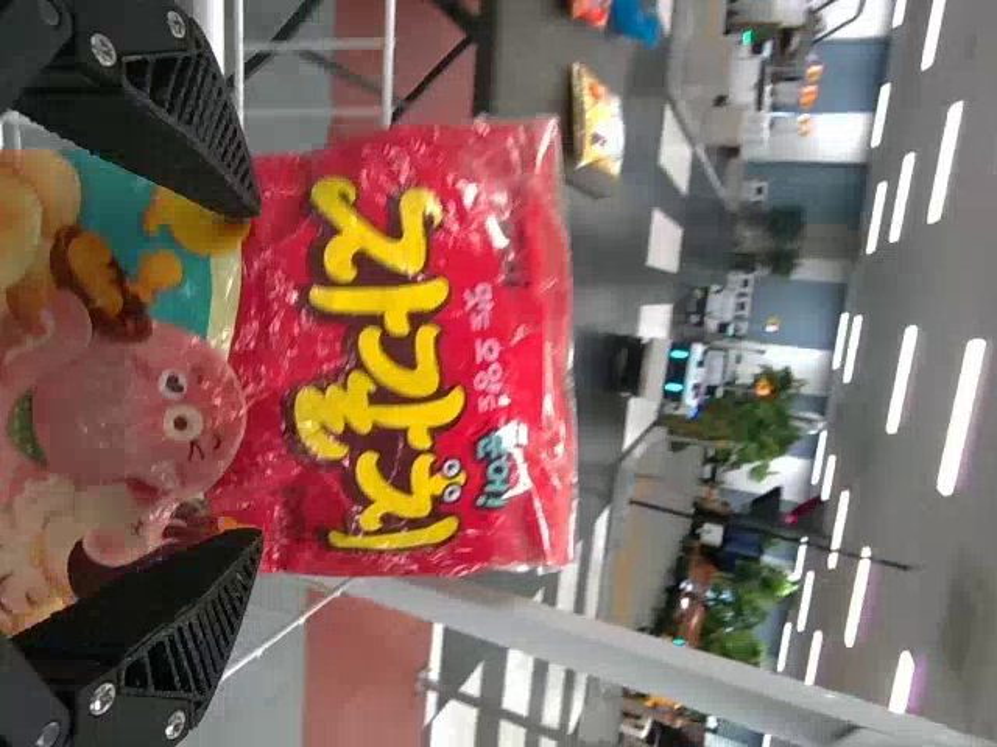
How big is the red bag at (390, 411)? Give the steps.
Physical size ≈ 15.4 cm
Edges: (382, 132), (395, 573)
Size in pixels = √((395 − 382)² + (573 − 132)²) = 441 px
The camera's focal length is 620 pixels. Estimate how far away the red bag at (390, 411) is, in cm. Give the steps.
Depth = focal length × physical size / size in pixels = 620 × 15.4 / 441 = 21.7 cm
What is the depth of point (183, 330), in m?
0.17
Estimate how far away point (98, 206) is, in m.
0.17
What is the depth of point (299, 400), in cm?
18.7
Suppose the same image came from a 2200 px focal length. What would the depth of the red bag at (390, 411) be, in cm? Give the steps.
Depth = focal length × physical size / size in pixels = 2200 × 15.4 / 441 = 76.8 cm
